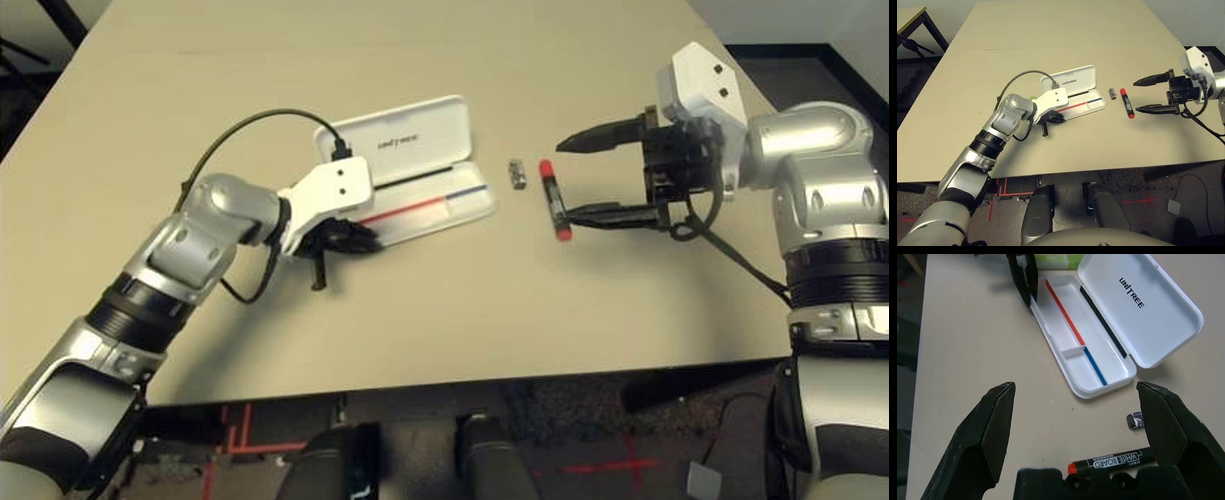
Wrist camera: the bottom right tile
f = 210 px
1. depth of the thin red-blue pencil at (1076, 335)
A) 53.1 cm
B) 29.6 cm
B
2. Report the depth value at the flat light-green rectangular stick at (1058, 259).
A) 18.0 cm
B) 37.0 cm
B
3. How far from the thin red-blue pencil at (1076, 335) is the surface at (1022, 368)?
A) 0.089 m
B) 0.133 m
A
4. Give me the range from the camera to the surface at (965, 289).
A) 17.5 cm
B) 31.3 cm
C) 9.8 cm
B
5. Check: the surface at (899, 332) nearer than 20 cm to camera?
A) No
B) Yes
A
